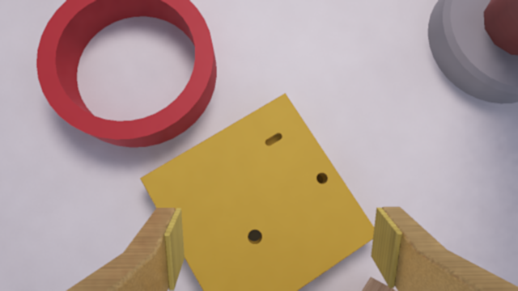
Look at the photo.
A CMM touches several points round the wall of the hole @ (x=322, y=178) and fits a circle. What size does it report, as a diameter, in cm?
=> ~0.6cm
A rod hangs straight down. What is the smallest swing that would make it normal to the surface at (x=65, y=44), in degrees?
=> ~90°
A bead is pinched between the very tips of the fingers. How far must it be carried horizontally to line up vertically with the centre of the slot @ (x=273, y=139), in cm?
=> ~4.7cm
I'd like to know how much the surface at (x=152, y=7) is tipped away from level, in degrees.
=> ~90°
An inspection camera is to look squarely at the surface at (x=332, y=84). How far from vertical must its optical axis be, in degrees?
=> ~0°
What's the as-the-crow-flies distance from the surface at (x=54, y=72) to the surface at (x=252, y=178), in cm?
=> ~12.1cm
